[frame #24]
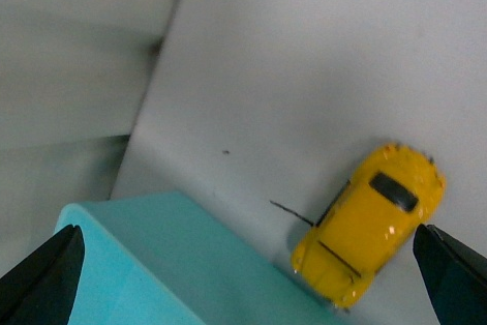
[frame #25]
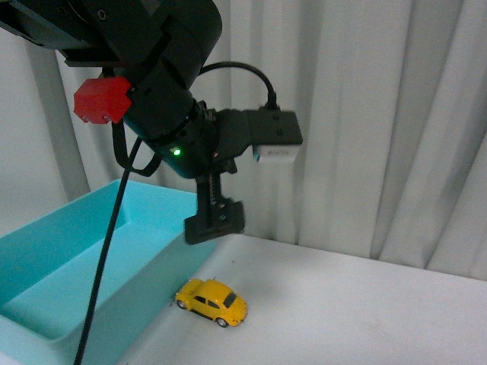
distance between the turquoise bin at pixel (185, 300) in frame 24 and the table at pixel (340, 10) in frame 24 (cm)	19.5
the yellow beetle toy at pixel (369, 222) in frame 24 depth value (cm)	21.7
